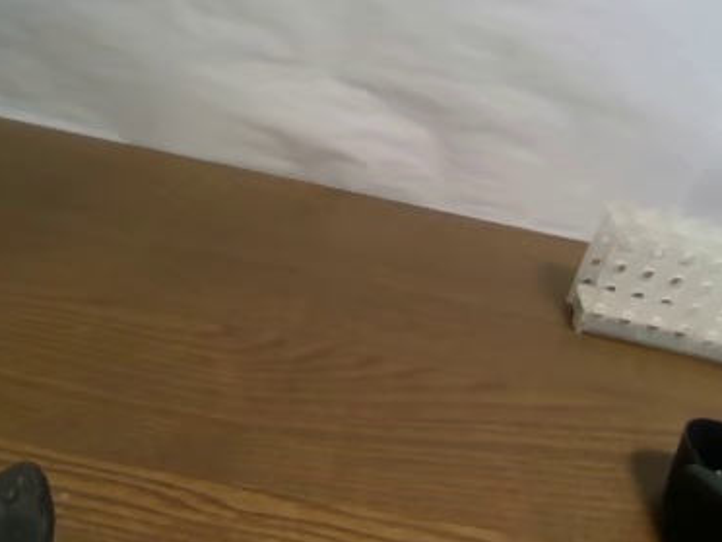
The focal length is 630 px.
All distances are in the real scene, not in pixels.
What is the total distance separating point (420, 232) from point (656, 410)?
256 mm

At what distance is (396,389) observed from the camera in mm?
392

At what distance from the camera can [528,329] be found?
0.481 metres

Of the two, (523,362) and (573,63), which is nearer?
(523,362)

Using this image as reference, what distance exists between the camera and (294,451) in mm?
332

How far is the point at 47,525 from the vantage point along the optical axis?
0.098 metres

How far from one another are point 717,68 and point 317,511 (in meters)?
0.520

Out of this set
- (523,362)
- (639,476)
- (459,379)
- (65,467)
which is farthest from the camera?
(523,362)

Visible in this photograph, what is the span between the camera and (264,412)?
1.156 ft

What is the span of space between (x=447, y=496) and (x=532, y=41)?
41.2 centimetres

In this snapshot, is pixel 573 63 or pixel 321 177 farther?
pixel 321 177

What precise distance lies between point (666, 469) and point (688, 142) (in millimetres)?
347

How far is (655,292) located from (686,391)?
0.074 m

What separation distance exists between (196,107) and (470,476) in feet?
1.444

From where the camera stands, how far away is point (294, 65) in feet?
1.916

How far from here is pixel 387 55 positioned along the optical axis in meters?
0.575

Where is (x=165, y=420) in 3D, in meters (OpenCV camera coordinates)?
(-0.103, 0.079, 0.332)

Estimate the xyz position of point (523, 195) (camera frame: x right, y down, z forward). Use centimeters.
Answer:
(16.2, -7.6, 63.0)

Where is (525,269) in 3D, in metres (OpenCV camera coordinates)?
(0.148, -0.002, 0.569)

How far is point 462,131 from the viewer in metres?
0.604

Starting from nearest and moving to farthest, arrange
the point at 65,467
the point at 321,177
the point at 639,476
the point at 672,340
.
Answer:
the point at 65,467
the point at 639,476
the point at 672,340
the point at 321,177

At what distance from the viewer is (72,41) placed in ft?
1.929

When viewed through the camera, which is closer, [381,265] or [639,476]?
[639,476]
